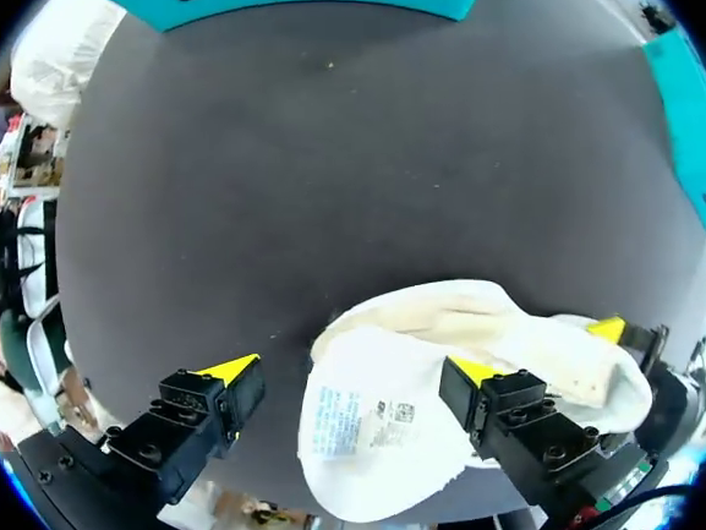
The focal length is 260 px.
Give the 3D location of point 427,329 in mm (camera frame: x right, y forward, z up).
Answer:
(45, 149, -39)

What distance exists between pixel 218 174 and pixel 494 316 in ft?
0.780

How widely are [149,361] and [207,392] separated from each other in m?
0.271

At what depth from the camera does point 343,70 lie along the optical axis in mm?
161

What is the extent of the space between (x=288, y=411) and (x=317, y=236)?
0.171 meters

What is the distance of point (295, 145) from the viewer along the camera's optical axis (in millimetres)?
175

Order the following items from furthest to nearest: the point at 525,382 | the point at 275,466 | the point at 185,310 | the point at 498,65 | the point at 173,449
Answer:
the point at 275,466
the point at 185,310
the point at 498,65
the point at 525,382
the point at 173,449

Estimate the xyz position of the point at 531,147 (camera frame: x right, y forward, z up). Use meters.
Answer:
(0.147, 0.159, 0.096)

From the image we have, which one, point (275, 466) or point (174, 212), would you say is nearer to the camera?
point (174, 212)

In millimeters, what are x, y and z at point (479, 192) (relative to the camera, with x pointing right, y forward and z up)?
(94, 171, 53)

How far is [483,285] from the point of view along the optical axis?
0.166 m

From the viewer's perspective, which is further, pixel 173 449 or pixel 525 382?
pixel 525 382

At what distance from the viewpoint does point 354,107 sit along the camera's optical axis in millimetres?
167

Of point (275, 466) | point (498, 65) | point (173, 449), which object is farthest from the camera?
point (275, 466)

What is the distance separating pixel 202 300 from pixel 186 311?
1.05 inches

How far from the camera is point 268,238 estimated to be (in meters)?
0.189

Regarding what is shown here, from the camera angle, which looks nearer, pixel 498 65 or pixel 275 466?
pixel 498 65

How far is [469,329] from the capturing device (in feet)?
0.487

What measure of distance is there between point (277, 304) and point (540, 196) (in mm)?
232

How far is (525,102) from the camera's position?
0.152 meters

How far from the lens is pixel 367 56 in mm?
157

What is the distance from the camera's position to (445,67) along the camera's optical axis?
0.504 feet

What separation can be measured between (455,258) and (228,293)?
0.606 ft
